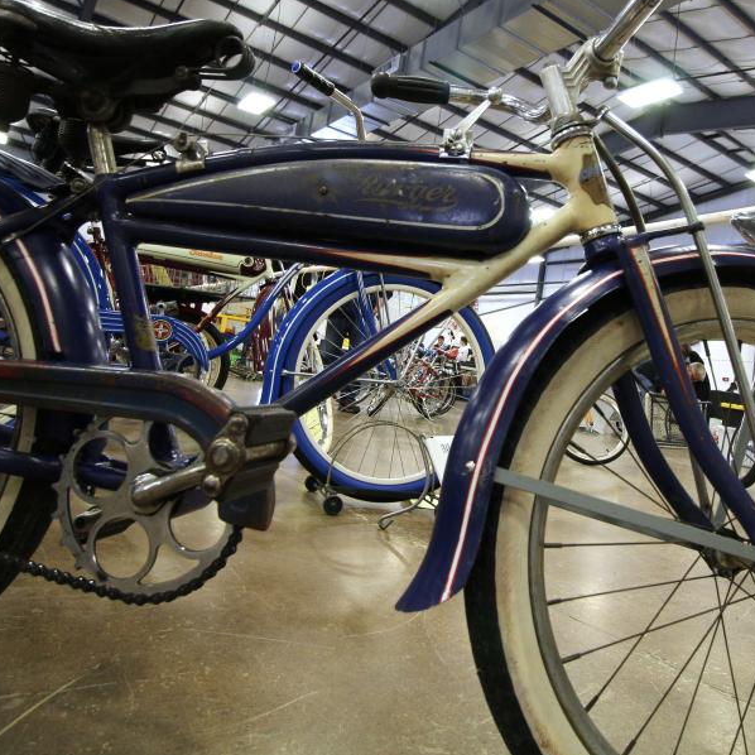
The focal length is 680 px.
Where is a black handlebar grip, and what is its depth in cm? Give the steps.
Location: (410, 89)
Edge pixels: (369, 82), (448, 94)
Size in pixels = sqrt((448 - 369)^2 + (94 - 82)^2) = 80 px
True size ≈ 11.1 cm
Distance = focal length * true size / size in pixels = 680 * 11.1 / 80 = 94.3 cm
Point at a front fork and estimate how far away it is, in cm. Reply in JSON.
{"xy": [682, 410], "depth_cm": 80.4}
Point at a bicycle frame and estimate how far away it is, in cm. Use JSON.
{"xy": [403, 331], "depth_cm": 86.5}
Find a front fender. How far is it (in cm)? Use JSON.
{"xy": [523, 369], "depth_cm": 73.0}
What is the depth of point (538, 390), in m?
0.748
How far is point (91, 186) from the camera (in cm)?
91.8
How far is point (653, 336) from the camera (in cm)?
77.7
